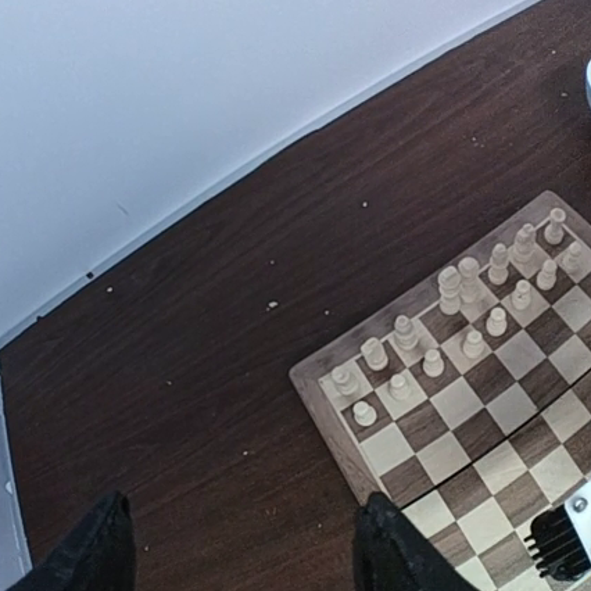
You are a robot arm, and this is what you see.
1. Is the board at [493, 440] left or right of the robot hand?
right
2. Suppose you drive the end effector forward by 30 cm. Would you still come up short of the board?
no
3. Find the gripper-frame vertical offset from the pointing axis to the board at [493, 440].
down 13.6 cm
